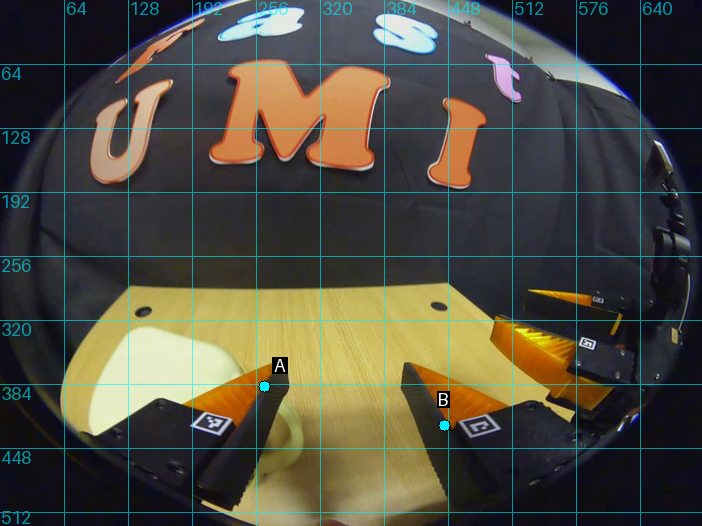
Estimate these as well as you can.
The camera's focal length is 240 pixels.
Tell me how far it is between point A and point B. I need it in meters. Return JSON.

{"estimate_m": 0.099}

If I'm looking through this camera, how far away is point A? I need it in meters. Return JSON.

{"estimate_m": 0.111}

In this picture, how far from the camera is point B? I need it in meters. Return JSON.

{"estimate_m": 0.072}

